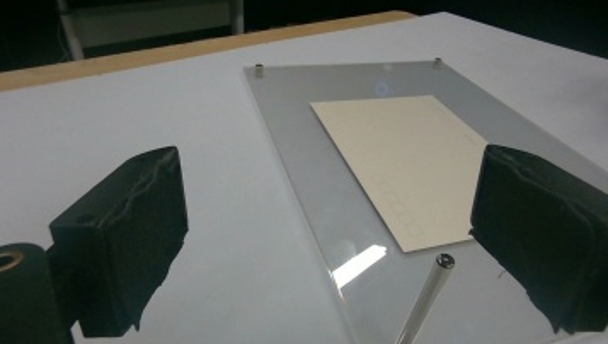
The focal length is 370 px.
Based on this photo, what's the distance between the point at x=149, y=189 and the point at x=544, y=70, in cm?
58.1 centimeters

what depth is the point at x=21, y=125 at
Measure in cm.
28.4 centimeters

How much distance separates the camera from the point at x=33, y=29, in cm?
140.0 centimeters

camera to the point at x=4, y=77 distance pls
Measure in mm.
387 millimeters

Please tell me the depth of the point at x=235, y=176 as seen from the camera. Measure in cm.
25.5 centimeters

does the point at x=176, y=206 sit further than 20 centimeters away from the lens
no

